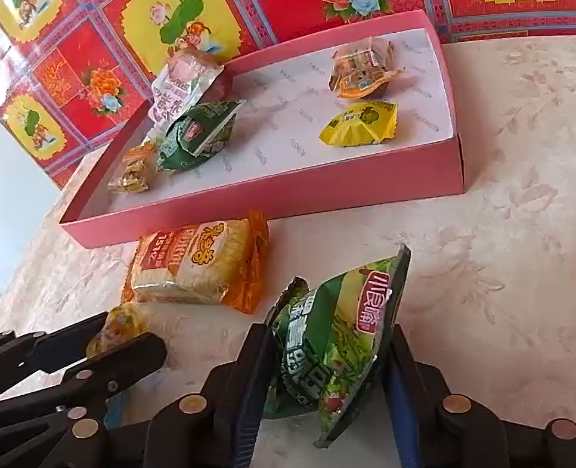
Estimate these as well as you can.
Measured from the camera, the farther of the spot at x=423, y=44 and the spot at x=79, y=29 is the spot at x=79, y=29.
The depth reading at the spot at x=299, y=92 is 27.0 centimetres.
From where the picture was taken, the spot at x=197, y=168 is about 26.0 centimetres away.
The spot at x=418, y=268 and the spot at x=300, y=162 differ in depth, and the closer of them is the spot at x=418, y=268.
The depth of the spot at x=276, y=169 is 21.9 centimetres.
